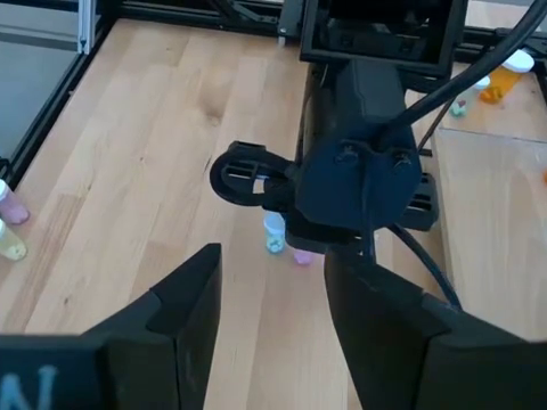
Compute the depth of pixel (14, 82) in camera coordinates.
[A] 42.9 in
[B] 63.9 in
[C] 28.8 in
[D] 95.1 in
[B]
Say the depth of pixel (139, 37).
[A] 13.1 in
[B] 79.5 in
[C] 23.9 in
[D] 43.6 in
[C]
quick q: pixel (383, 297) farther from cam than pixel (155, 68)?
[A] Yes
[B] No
[B]
